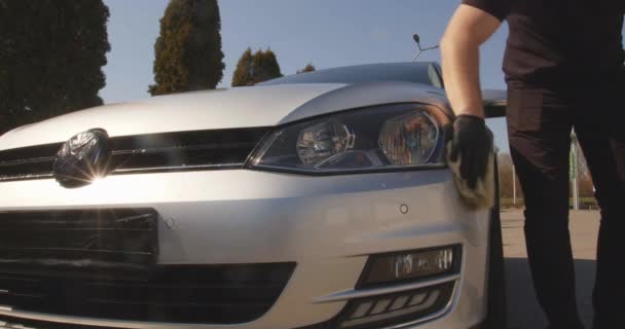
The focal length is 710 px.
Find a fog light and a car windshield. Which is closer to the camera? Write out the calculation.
Fog light: at (412, 265), depth ≈ 188.1 cm
Car windshield: at (368, 75), depth ≈ 331.0 cm
Compare the depths: 188.1 < 331.0
Closer: fog light
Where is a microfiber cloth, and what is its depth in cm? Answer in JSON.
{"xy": [482, 184], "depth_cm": 190.4}
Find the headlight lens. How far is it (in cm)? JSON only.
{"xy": [358, 141], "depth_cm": 194.9}
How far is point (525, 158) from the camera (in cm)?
225.6
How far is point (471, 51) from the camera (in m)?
2.11
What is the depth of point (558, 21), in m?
2.21
